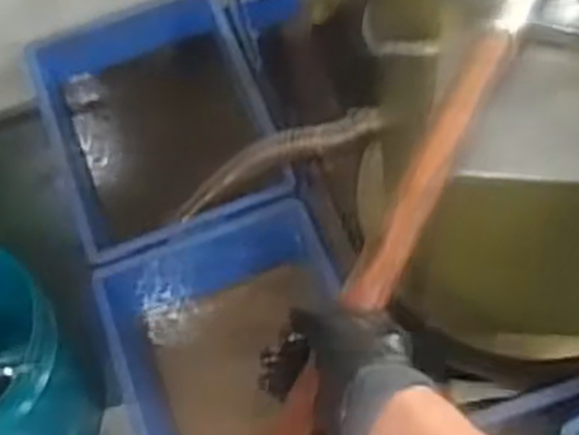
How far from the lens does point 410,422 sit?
53.5cm

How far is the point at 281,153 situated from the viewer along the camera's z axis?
1466 millimetres

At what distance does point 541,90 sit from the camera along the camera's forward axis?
86.6 centimetres

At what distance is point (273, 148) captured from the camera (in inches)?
58.18

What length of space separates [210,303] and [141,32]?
1.712 ft

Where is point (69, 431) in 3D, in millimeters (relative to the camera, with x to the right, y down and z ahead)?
(-328, 322, 1401)

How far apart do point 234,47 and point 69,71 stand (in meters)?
0.310

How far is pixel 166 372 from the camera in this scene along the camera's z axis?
1570 millimetres

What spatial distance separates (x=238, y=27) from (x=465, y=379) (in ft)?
2.472

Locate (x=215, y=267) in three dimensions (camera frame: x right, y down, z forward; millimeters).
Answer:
(-123, 86, 1574)

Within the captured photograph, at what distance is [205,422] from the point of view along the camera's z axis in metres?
1.564

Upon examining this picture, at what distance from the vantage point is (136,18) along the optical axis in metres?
1.693

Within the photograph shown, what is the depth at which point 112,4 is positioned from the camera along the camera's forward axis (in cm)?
162.8

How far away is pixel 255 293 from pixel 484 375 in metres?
0.425

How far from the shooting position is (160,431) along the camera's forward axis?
1408 millimetres

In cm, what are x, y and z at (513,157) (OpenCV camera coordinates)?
(21.5, -5.7, 88.1)
